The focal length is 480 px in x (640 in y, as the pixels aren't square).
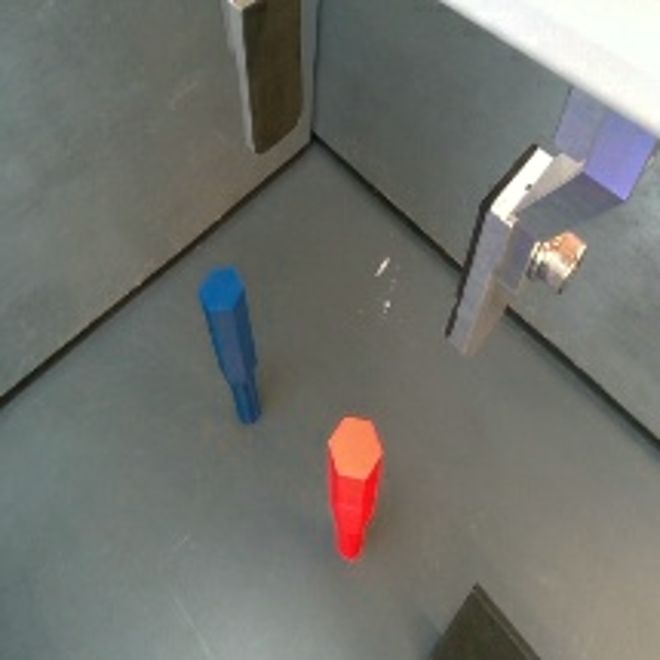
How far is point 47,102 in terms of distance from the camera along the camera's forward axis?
322mm

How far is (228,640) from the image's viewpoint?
263 millimetres

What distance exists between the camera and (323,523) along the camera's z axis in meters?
0.291

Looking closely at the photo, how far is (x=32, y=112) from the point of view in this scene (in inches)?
12.52

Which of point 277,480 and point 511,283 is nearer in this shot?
point 511,283

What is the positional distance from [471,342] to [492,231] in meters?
0.030

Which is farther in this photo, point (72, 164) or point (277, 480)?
point (72, 164)

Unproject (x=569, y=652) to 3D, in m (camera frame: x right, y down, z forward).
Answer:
(0.129, 0.130, 0.259)

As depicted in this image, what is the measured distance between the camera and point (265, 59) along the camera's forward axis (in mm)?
126

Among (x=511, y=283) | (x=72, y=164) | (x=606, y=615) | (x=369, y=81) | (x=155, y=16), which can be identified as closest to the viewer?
(x=511, y=283)

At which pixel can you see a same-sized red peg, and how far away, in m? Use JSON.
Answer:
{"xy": [354, 489], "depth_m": 0.206}

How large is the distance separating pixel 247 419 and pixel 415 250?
169mm

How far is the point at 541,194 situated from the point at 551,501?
0.238 metres

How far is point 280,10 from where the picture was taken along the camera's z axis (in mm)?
121

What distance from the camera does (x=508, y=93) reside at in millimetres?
345

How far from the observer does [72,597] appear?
0.896 feet

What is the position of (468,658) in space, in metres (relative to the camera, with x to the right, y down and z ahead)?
(0.069, 0.123, 0.241)

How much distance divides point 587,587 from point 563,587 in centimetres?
1.4
